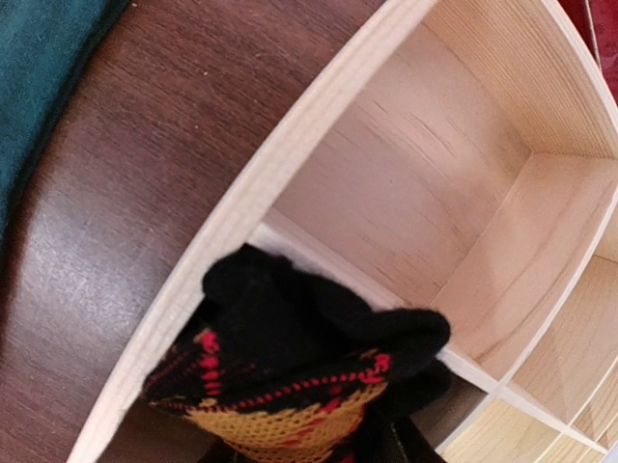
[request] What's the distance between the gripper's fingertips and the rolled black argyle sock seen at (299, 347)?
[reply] about 0.054 m
